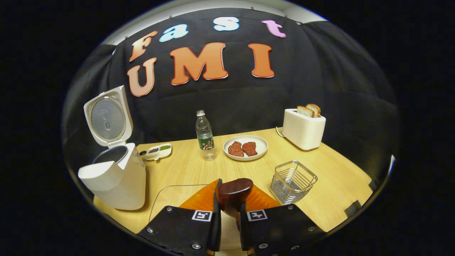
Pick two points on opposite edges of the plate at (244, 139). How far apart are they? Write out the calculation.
Actual size ≈ 20.1 cm
Opposite edges: (223, 148), (267, 148)
Size in pixels = 267 - 223 = 44 px
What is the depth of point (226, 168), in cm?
39.5
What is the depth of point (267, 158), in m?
0.421
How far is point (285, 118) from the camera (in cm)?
54.0
